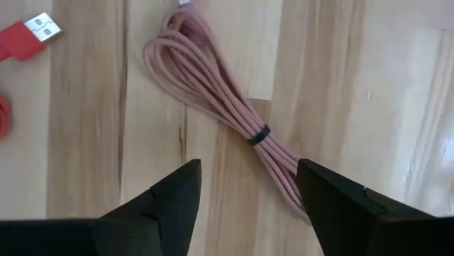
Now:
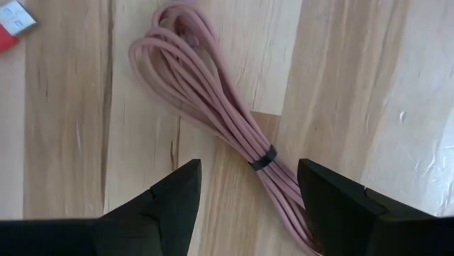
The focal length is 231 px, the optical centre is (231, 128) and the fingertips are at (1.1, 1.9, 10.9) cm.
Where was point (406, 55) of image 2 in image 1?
[368, 47]
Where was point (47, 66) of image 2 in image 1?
[69, 67]
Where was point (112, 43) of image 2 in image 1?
[127, 45]
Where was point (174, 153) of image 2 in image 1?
[183, 137]
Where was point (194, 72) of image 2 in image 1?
[199, 66]
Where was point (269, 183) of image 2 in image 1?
[264, 155]
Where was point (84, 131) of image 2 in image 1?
[102, 121]
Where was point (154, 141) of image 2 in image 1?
[165, 128]
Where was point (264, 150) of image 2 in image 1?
[260, 128]
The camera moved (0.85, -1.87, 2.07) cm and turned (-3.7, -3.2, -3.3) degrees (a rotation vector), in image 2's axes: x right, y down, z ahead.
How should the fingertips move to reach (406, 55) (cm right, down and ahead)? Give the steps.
In image 1: (368, 47)
Lens distortion: small
Without the rotation = (368, 47) rotated by (3.7, 3.2, 3.3) degrees = (395, 35)
Shift in y = 35 - 55 = -20 px
Pixels from centre = 35 - 128 = -93 px
Depth = (focal length * move down - pixels from centre * move ahead) / shift = (231 * (-1.87) - (-93) * 2.07) / (-20) = (-431.97 - (-192.51)) / (-20) = -239.46 / (-20) = 12.0 cm
Right of the camera = (x - centre x) * depth / focal length = (406 - 231) * 12.0 / 231 = 9.1 cm
Down from the camera = (y - centre y) * depth / focal length = (55 - 128) * 12.0 / 231 = -3.8 cm
From the fingertips = (right, down, depth) - fingertips = (9.1, -3.8, 12.0) - (1.1, 1.9, 10.9) = (8.0, -5.7, 1.1) cm
Between the fingers? no
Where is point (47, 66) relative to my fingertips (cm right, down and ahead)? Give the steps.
In image 1: (69, 67)
Lens distortion: small
Without the rotation = (69, 67) rotated by (3.7, 3.2, 3.3) degrees = (89, 44)
Shift in x = 89 - 47 = 42 px
Pixels from centre = 89 - 231 = -142 px
Depth = (focal length * move right - pixels from centre * move ahead) / shift = (231 * 0.85 - (-142) * 2.07) / 42 = (196.35 - (-293.94)) / 42 = 490.29 / 42 = 11.7 cm
Right of the camera: about -9.5 cm
Down from the camera: about -3.2 cm
From the fingertips = (right, down, depth) - fingertips = (-9.5, -3.2, 11.7) - (1.1, 1.9, 10.9) = (-10.6, -5.1, 0.8) cm
Between the fingers? no
